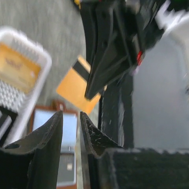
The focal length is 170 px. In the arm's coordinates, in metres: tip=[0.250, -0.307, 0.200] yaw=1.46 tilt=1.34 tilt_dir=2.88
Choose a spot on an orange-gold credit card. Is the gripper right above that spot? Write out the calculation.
Orange-gold credit card: at (77, 84)
Where the gripper would land: (16, 140)
Error right in the picture ≈ 0.035 m
Error up in the picture ≈ 0.059 m
Picture right, in the arm's axes = (cos(yaw), sin(yaw)) = (cos(1.46), sin(1.46)) = (0.111, 0.994)
Picture up, in the arm's axes = (-sin(yaw), cos(yaw)) = (-0.994, 0.111)
Move = error right × picture right + error up × picture up = 0.035 × (0.111, 0.994) + 0.059 × (-0.994, 0.111) = (-0.055, 0.041) m
New position = tip + move = (0.250, -0.307) + (-0.055, 0.041) = (0.195, -0.266) m
Length of the move = √((-0.055)² + 0.041²) = 0.069 m
Lined up (within 0.02 m)? 0.069 ≥ 0.02, so no
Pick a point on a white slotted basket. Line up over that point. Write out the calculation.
White slotted basket: at (30, 48)
Where the gripper would land: (16, 140)
Error right in the picture ≈ -0.009 m (measured in the arm's xy plane; from this camera angle, the point appears right of the landing spot)
Error up in the picture ≈ 0.163 m
Picture right, in the arm's axes = (cos(yaw), sin(yaw)) = (cos(1.46), sin(1.46)) = (0.111, 0.994)
Picture up, in the arm's axes = (-sin(yaw), cos(yaw)) = (-0.994, 0.111)
Move = error right × picture right + error up × picture up = -0.009 × (0.111, 0.994) + 0.163 × (-0.994, 0.111) = (-0.163, 0.009) m
New position = tip + move = (0.250, -0.307) + (-0.163, 0.009) = (0.087, -0.298) m
Length of the move = √((-0.163)² + 0.009²) = 0.163 m
Lined up to begin with (within 0.02 m)? 0.163 ≥ 0.02, so no
